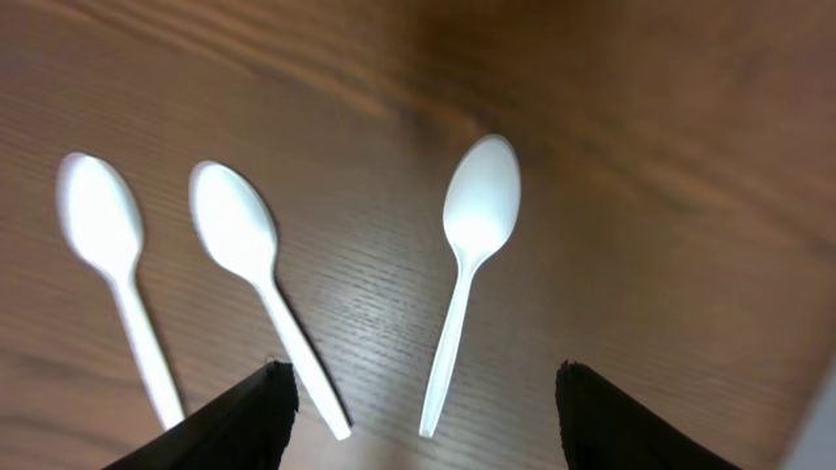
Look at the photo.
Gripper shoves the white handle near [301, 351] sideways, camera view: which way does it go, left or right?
left
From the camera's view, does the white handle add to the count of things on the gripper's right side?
no
